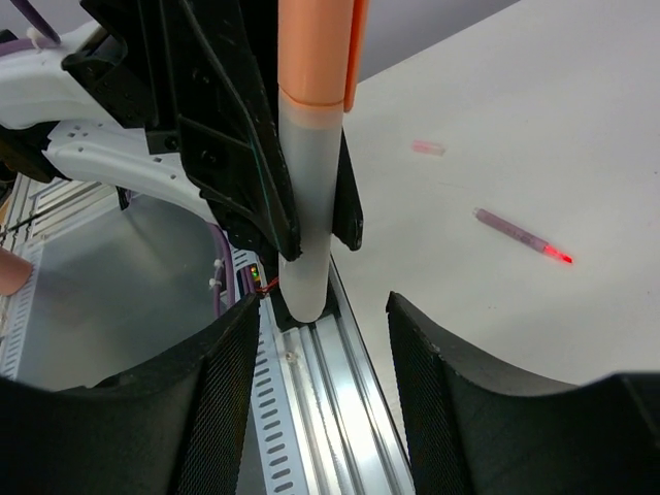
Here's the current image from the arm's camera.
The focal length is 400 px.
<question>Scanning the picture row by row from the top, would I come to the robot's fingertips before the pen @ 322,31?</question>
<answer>no</answer>
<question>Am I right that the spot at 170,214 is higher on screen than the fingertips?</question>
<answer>yes</answer>
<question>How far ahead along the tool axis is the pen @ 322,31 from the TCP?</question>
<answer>1.2 centimetres</answer>
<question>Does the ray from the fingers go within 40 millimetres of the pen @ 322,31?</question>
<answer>no</answer>
